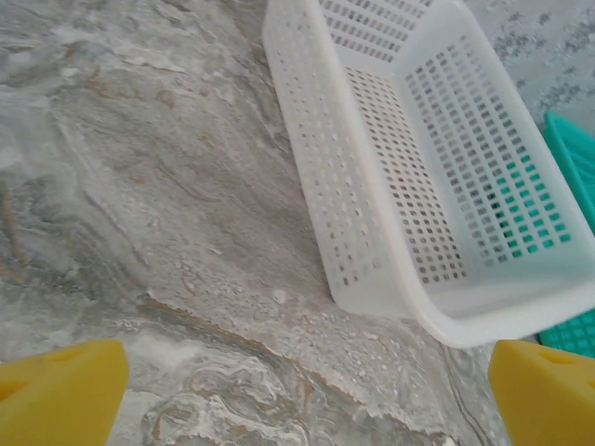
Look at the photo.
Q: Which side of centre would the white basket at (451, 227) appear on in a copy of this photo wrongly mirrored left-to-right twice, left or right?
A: Right
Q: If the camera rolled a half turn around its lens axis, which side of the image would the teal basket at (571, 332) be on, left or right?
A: Left
